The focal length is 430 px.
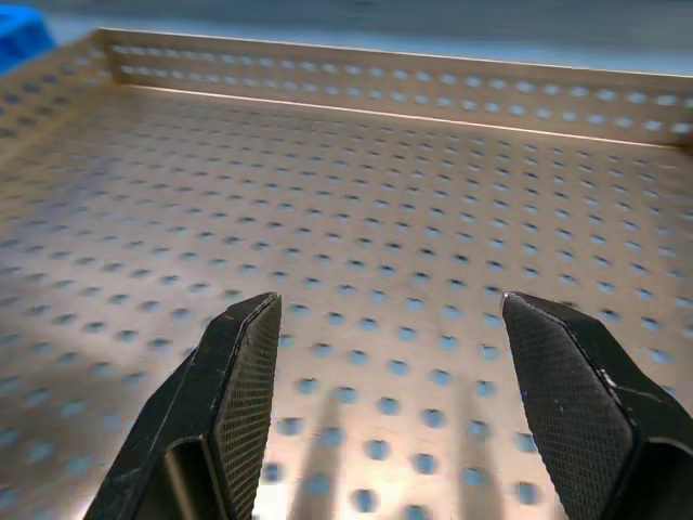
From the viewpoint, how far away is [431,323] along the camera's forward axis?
0.559ft

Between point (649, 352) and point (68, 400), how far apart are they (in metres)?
0.22

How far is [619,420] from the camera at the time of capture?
60mm

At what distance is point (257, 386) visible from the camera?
7.7 cm

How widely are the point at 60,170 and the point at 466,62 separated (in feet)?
0.85

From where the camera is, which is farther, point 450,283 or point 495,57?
point 495,57

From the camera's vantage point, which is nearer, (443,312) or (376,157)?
(443,312)

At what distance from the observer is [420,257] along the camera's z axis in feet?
0.64

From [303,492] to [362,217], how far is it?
129 mm

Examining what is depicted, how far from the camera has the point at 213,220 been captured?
0.22 meters

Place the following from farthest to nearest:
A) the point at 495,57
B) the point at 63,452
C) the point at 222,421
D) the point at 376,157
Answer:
the point at 495,57 > the point at 376,157 > the point at 63,452 > the point at 222,421

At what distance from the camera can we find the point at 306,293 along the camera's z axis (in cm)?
18.3

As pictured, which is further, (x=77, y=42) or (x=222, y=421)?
(x=77, y=42)

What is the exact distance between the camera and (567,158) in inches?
9.61

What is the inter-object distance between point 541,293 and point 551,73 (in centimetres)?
15.8

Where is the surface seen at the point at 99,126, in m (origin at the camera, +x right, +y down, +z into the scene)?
(-0.168, -0.094, 0.292)

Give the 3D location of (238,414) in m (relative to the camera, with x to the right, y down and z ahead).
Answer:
(-0.017, 0.025, 0.069)

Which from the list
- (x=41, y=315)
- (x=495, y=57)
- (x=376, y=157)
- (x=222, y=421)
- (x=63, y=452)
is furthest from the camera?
(x=495, y=57)

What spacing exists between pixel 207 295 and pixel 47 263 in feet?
0.28

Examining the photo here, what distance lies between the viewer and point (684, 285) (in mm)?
179

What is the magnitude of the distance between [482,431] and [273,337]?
8.9 cm

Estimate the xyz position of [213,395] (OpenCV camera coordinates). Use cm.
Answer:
(-1.9, 2.0, 6.4)

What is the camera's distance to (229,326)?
7.9cm
